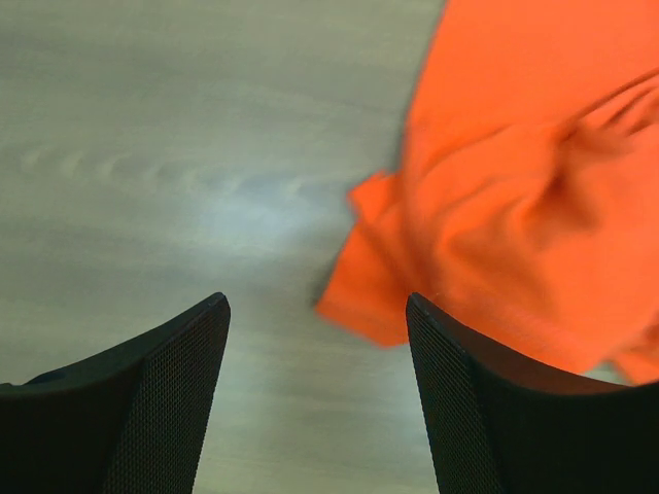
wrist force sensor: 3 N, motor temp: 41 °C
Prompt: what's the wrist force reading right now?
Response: 3 N

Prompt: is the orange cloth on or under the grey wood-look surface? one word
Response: On

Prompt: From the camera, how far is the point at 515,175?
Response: 9 inches

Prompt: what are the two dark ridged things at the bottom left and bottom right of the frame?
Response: the gripper's fingers

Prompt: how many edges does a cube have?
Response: A cube has 12 edges.

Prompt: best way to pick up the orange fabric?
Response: Pinch one of its raised folds and lift slowly so it doesn't slip out.

